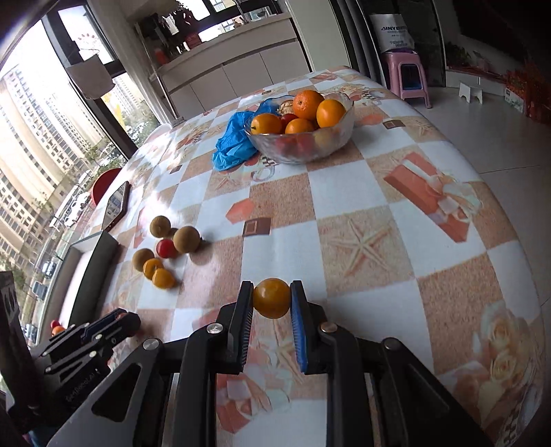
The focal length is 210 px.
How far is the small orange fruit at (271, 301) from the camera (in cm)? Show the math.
Actual size ≈ 2.3 cm
Endpoints: (271, 277), (271, 319)
Apparent size = 319 - 277 = 42 px
Distance from the camera = focal length * actual size / apparent size = 210 * 2.3 / 42 = 11.5 cm
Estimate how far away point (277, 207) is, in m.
0.193
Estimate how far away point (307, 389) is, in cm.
9.9
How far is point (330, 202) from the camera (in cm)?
17.5
